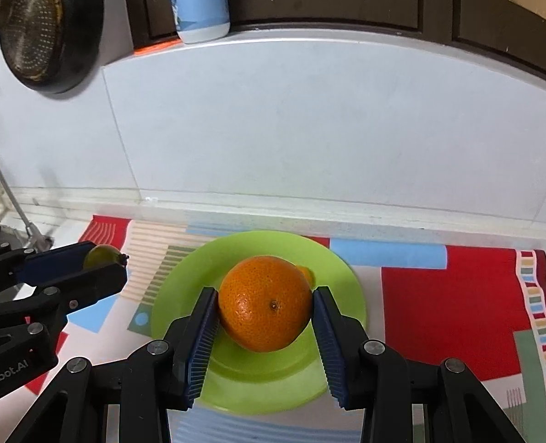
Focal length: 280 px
how far away is the spot at (386, 140) from the camera in this shot
[millimeters]
266 millimeters

Tell me the distance between the camera and the spot at (78, 19). [millimeters]
185 millimeters

Report the depth value at the spot at (223, 107). [millimeters]
274 millimeters

Estimate the distance from the camera to the spot at (412, 339). [millimeters]
244 millimeters

Kindly provide the distance between the spot at (412, 339) and the spot at (175, 357). [millimeters]
255 millimeters

